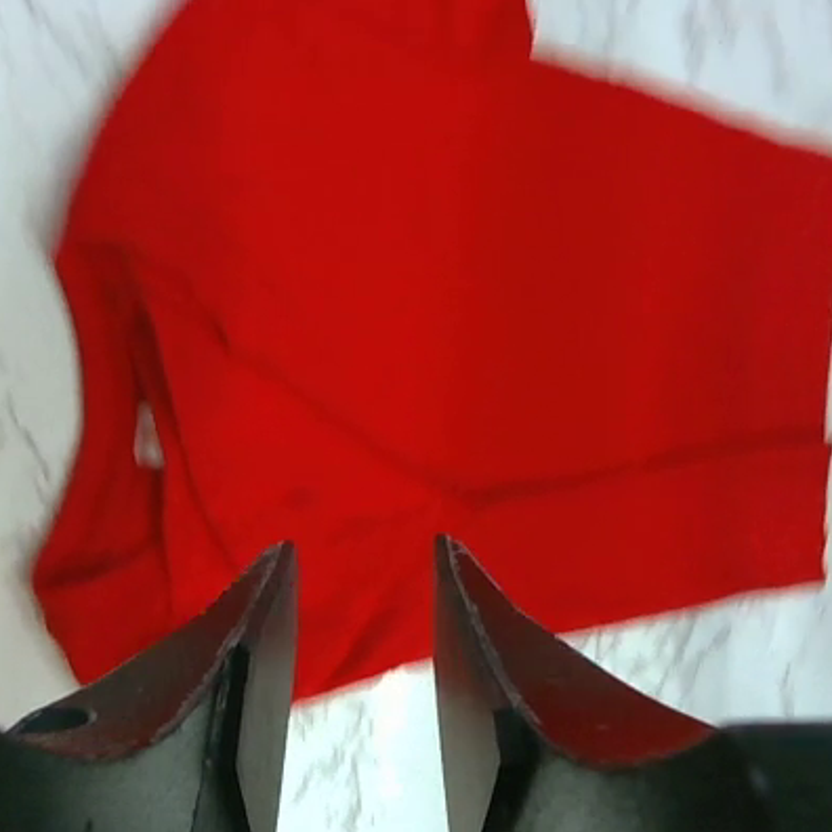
**Is 20 centimetres more than the distance from the fingertips to the red cloth at column 421, row 280? (yes/no)**
no

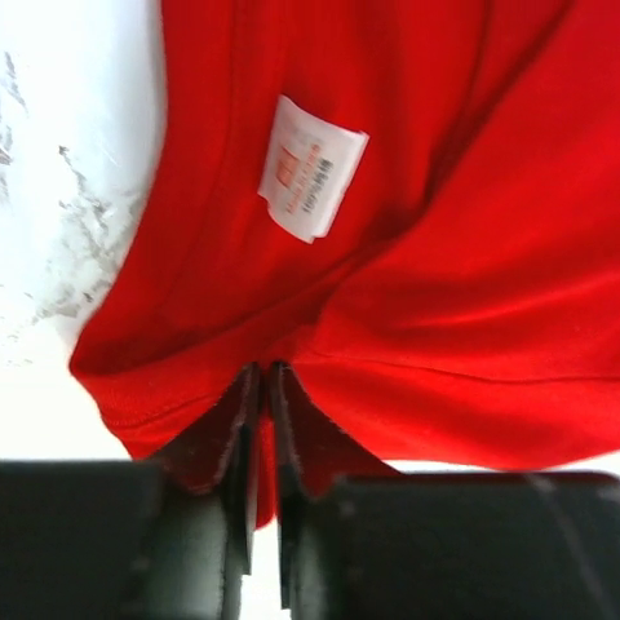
**Is 4 centimetres more than the distance from the fingertips to the small white label at column 311, row 160? (yes/no)**
no

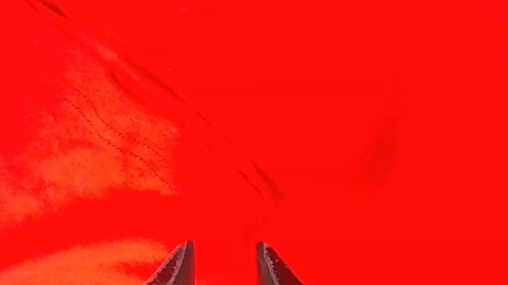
**Is 4.3 centimetres more than the distance from the fingertips to the red cloth at column 366, row 93? (yes/no)**
no

